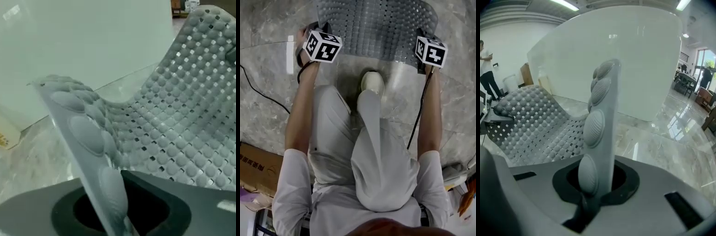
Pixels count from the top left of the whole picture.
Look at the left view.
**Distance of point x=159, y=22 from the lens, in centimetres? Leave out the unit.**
37.8

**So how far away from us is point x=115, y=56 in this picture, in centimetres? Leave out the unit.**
40.6

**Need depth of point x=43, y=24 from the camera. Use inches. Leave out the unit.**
9.4

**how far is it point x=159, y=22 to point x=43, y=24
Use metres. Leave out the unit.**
0.455

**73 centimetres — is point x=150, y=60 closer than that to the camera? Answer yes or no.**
Yes

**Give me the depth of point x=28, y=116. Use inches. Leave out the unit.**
15.2

